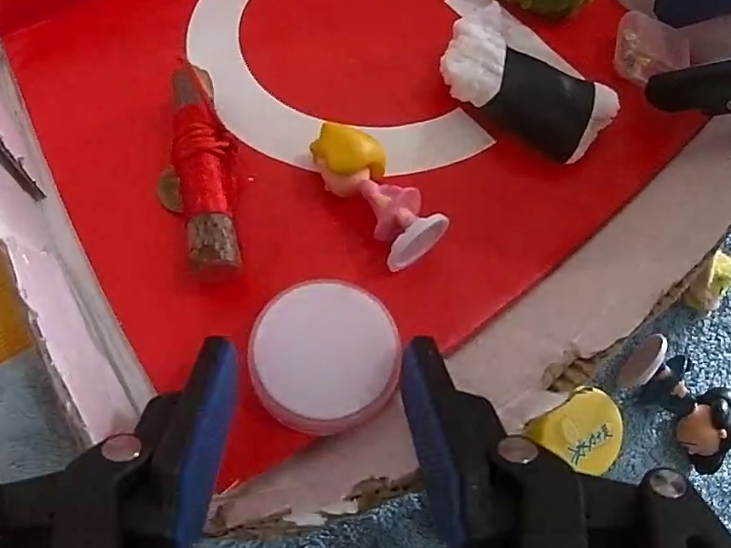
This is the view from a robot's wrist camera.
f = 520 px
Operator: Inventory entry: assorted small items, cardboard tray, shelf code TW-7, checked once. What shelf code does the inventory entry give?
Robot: The shelf code given is TW-7.
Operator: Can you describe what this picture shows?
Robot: A gripper's two dark fingers are on either side of a round white-topped object on a red and white surface in a torn cardboard box, with a small figurine, a stick wrapped in red thread and other little items around it.
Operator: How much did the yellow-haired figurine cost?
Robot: Can't tell from the photo.
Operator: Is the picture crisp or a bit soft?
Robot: It is a bit soft, with fine details slightly smeared.
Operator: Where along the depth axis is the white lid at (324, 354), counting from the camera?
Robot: 12.4 cm
